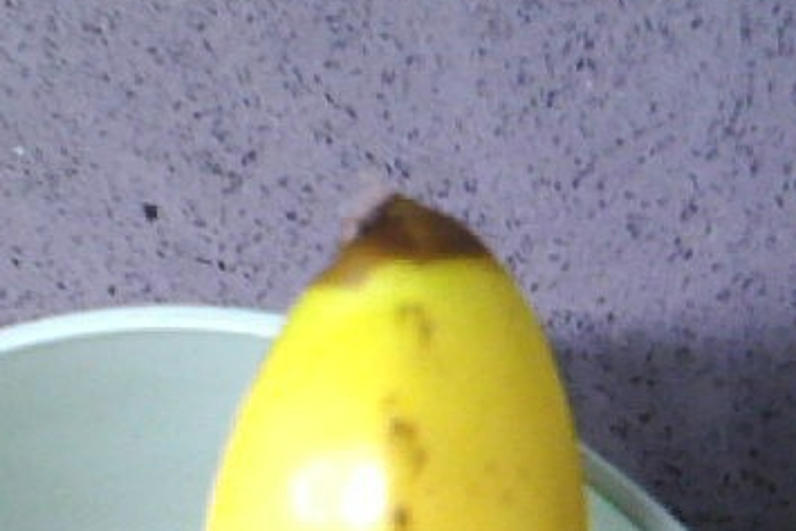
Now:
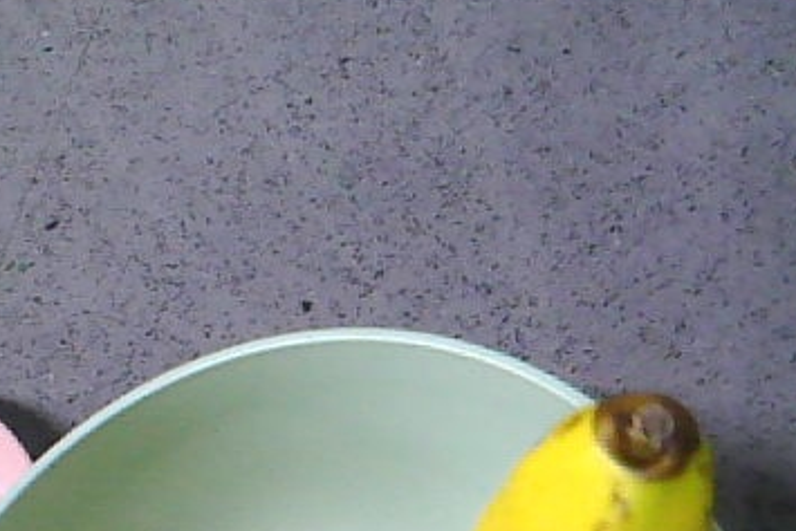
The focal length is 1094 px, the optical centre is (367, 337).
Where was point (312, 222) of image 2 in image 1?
[152, 85]
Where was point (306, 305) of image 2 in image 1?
[150, 211]
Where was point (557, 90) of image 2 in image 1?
out of view
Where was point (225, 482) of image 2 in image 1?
out of view
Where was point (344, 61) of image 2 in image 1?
out of view
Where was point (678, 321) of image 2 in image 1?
[685, 202]
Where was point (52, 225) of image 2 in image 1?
out of view
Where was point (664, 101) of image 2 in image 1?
out of view
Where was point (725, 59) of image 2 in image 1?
out of view
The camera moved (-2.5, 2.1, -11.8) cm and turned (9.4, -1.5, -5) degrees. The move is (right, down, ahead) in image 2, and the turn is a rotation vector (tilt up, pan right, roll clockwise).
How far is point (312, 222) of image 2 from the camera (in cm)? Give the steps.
Match in image 1: (152, 85)
Lens distortion: small
Corrected for the turn = (152, 85) rotated by (-9.4, 1.5, 5) degrees = (201, 253)
Parallax in x = 201 - 312 = -111 px
Pixels from centre = 201 - 367 = -166 px
Depth = (focal length × move right - pixels from centre × move ahead) / parallax = (1094 × (-2.5) - (-166) × (-11.8)) / (-111) = (-2735 - 1958.8) / (-111) = -4693.8 / (-111) = 42.3 cm
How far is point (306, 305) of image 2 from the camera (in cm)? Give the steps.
Match in image 1: (150, 211)
Lens distortion: small
Corrected for the turn = (150, 211) rotated by (-9.4, 1.5, 5) degrees = (185, 374)
Parallax in x = 185 - 306 = -121 px
Pixels from centre = 185 - 367 = -182 px
Depth = (focal length × move right - pixels from centre × move ahead) / parallax = (1094 × (-2.5) - (-182) × (-11.8)) / (-121) = (-2735 - 2147.6) / (-121) = -4882.6 / (-121) = 40.4 cm
